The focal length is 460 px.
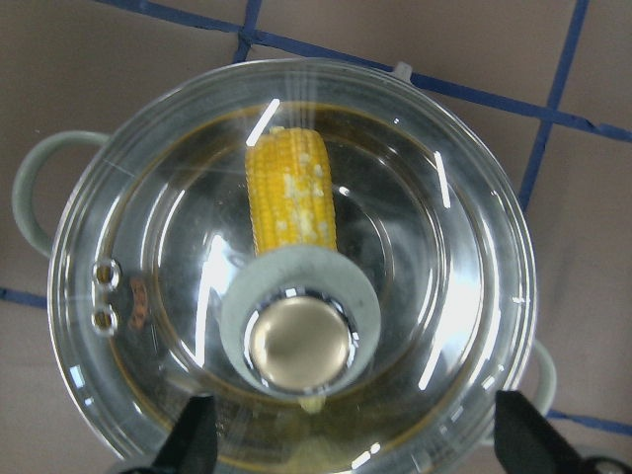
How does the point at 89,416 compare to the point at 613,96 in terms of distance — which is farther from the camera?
the point at 613,96

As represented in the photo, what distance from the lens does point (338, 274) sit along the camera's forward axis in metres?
0.183

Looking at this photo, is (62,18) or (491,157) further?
(62,18)

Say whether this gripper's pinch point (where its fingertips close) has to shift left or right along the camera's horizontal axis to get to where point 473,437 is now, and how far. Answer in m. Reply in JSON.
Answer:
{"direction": "right", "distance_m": 0.069}

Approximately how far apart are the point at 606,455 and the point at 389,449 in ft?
0.845

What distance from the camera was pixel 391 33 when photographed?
34.3 centimetres

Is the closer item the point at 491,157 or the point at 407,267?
the point at 491,157

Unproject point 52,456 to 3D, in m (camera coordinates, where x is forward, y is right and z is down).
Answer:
(0.373, -0.217, 0.180)

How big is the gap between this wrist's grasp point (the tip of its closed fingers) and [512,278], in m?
0.120

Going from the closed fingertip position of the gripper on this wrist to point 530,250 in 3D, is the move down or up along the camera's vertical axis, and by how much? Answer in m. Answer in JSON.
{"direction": "up", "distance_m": 0.051}

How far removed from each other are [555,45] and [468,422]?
28.4 cm

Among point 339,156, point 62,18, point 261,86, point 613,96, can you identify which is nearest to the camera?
point 261,86

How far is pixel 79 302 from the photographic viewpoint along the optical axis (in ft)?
0.752

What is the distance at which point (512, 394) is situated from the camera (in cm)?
13.9

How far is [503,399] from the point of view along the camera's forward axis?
0.455 feet

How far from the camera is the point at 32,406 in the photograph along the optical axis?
1.206 feet

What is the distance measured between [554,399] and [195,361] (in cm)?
29.5

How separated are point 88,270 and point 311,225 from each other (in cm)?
11.9

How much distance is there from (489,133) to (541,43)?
3.03 inches

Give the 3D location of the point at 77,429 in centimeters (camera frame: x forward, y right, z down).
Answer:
(37.1, -19.5, 15.6)

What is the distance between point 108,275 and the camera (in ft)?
0.788

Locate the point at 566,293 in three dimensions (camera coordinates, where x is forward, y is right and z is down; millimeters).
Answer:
(373, 202, 46)

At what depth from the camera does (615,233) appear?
1.209 feet

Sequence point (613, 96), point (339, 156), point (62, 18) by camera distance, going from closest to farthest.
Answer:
1. point (339, 156)
2. point (62, 18)
3. point (613, 96)

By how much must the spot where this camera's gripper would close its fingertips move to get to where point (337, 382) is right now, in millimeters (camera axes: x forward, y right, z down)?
(5, -5, -5)

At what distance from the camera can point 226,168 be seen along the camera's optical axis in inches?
11.49
